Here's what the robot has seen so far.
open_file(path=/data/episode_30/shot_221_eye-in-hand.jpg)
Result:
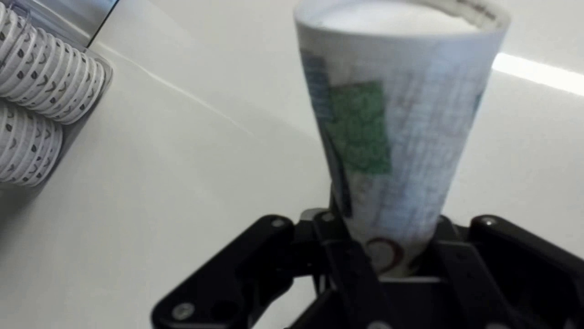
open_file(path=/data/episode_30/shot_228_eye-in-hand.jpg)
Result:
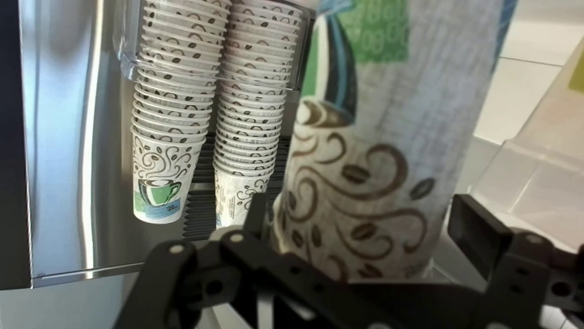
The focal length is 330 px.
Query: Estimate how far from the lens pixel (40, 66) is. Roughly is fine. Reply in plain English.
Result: Approximately 39 centimetres.
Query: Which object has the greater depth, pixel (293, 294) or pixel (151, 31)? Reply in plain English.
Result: Pixel (151, 31) is more distant.
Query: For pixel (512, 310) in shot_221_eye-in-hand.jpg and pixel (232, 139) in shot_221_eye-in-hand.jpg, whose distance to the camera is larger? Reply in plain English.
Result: Pixel (232, 139) in shot_221_eye-in-hand.jpg is further.
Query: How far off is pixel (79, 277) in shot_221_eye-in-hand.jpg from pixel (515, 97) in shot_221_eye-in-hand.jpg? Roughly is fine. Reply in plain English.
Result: About 39 centimetres apart.
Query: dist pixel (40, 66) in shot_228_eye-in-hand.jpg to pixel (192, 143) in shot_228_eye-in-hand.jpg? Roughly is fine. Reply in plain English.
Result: 19 centimetres
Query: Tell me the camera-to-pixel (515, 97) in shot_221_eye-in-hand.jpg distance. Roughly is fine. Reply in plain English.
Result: It's roughly 18 centimetres from the lens.
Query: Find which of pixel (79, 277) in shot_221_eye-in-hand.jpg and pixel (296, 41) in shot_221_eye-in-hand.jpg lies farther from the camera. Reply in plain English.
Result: Farther: pixel (79, 277) in shot_221_eye-in-hand.jpg
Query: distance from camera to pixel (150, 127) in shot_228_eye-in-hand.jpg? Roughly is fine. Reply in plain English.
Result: It's roughly 37 centimetres from the lens.
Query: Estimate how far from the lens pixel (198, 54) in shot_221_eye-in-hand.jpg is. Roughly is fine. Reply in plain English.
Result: Roughly 34 centimetres from the viewpoint.
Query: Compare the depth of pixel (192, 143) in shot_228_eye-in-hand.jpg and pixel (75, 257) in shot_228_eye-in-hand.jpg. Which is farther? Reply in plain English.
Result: The more distant is pixel (75, 257) in shot_228_eye-in-hand.jpg.
